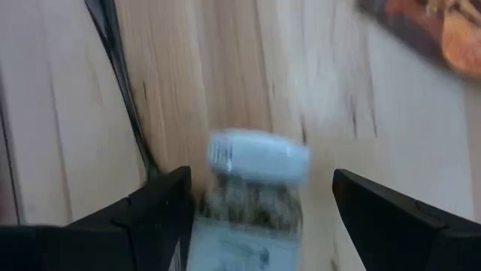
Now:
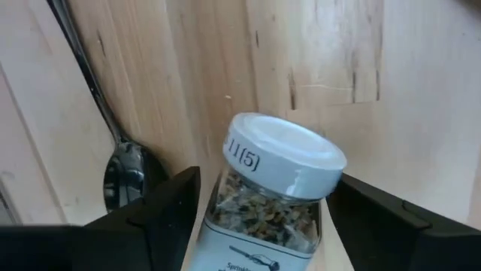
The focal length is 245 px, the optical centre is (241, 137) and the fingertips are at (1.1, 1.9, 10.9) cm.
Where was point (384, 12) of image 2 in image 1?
[371, 67]
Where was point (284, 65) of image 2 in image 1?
[296, 106]
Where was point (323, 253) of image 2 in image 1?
out of view
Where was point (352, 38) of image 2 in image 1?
[348, 85]
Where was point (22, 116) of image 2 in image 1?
[62, 151]
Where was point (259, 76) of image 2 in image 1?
[275, 115]
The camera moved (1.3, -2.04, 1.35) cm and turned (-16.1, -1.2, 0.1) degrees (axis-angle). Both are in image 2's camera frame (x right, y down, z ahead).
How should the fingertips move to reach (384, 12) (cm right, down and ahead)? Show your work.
Same point in image 1: (371, 67)
Lens distortion: small
With the camera's turn undone = (371, 67) rotated by (16.1, 1.2, -0.1) degrees = (396, -18)
Parallax in y = -18 − 12 = -30 px
Pixels from centre = -18 − 137 = -155 px
Depth = (focal length × move down − pixels from centre × move ahead) ÷ parallax = (245 × (-2.04) − (-155) × 1.35) ÷ (-30) = (-499.8 − (-209.25)) ÷ (-30) = -290.55 ÷ (-30) = 9.7 cm
Right of the camera = (x − centre x) × depth ÷ focal length = (384 − 241) × 9.7 ÷ 245 = 5.7 cm
Down from the camera = (y − centre y) × depth ÷ focal length = (12 − 137) × 9.7 ÷ 245 = -4.9 cm
From the fingertips = (right, down, depth) − fingertips = (5.7, -4.9, 9.7) − (1.1, 1.9, 10.9) = (4.6, -6.8, -1.2) cm
Between the fingers? no
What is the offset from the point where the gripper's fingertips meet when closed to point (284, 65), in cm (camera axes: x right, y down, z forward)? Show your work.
Same point in image 1: (296, 106)
Lens distortion: small
With the camera's turn undone = (296, 106) rotated by (16.1, 1.2, -0.1) degrees = (306, 31)
Parallax in y = 31 − 65 = -34 px
Pixels from centre = 31 − 137 = -106 px
Depth = (focal length × move down − pixels from centre × move ahead) ÷ parallax = (245 × (-2.04) − (-106) × 1.35) ÷ (-34) = (-499.8 − (-143.1)) ÷ (-34) = -356.7 ÷ (-34) = 10.5 cm
Right of the camera = (x − centre x) × depth ÷ focal length = (284 − 241) × 10.5 ÷ 245 = 1.8 cm
Down from the camera = (y − centre y) × depth ÷ focal length = (65 − 137) × 10.5 ÷ 245 = -3.1 cm
From the fingertips = (right, down, depth) − fingertips = (1.8, -3.1, 10.5) − (1.1, 1.9, 10.9) = (0.7, -5.0, -0.4) cm
Between the fingers? no
